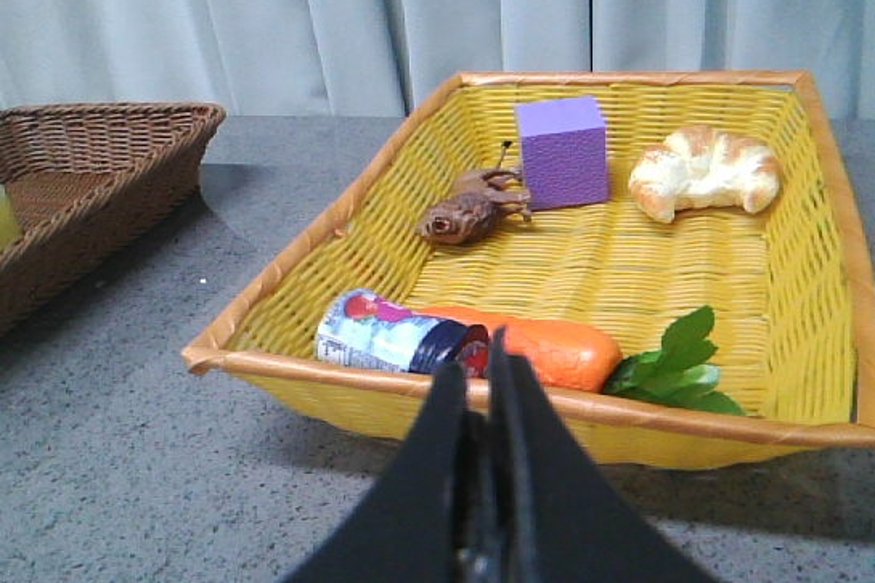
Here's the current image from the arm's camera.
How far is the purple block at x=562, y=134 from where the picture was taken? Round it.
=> about 54cm
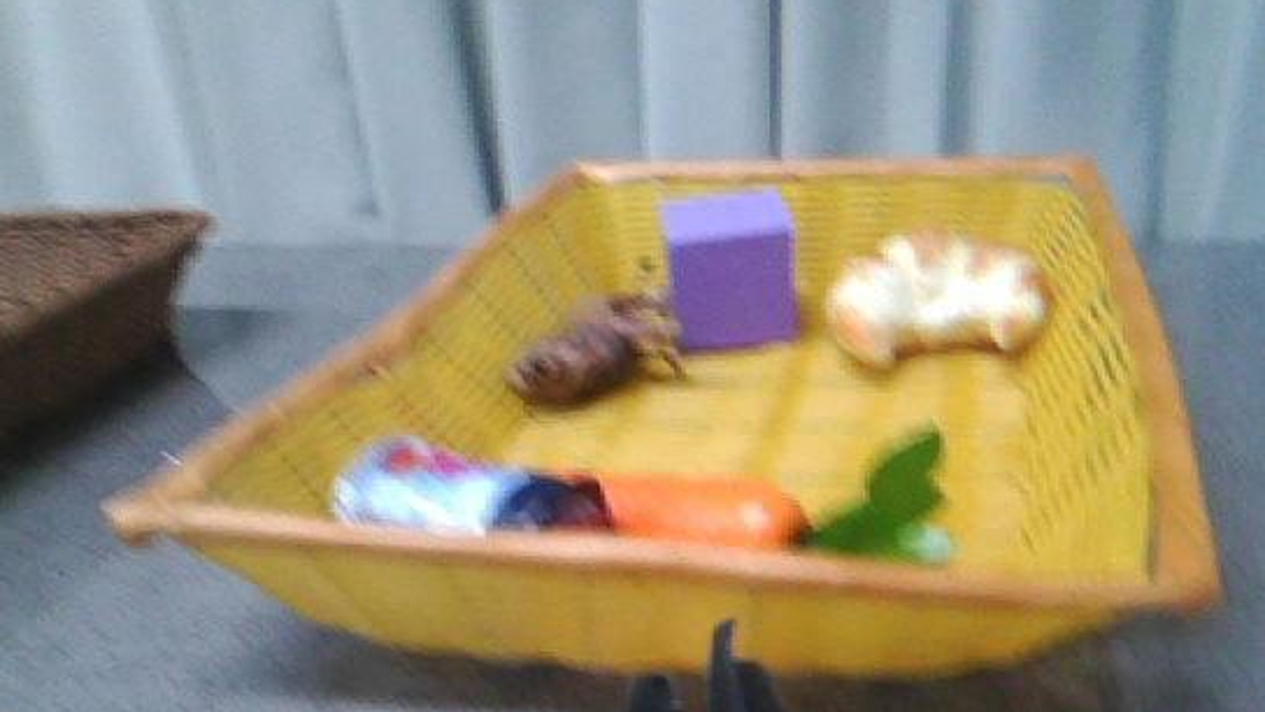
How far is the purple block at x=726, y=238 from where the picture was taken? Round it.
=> about 52cm
